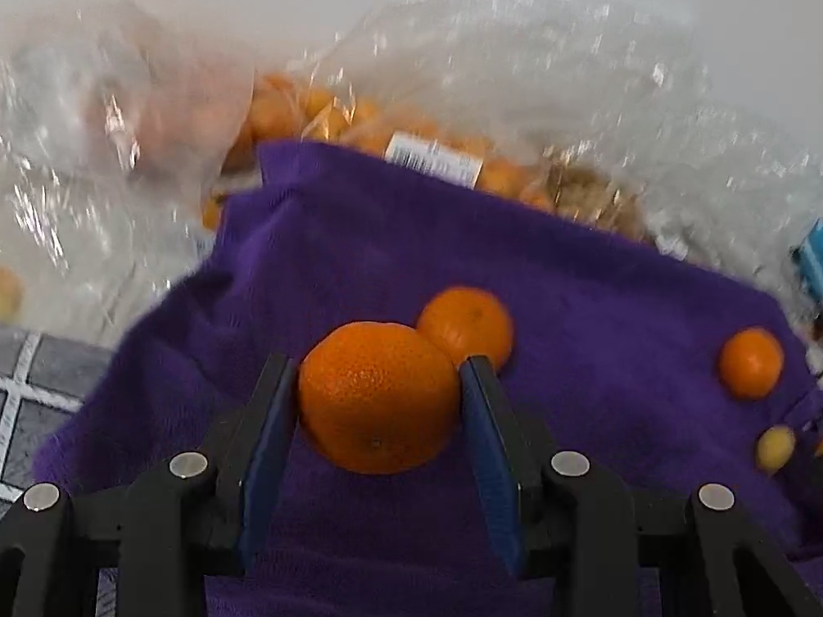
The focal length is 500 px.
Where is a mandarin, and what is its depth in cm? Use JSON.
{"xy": [466, 324], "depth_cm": 19.2}
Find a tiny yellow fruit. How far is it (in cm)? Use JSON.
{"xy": [777, 446], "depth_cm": 18.3}
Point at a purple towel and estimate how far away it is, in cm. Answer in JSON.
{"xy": [591, 311], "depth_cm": 26.2}
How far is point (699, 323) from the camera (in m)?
0.268
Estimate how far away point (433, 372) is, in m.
0.109
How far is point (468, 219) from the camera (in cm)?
26.5
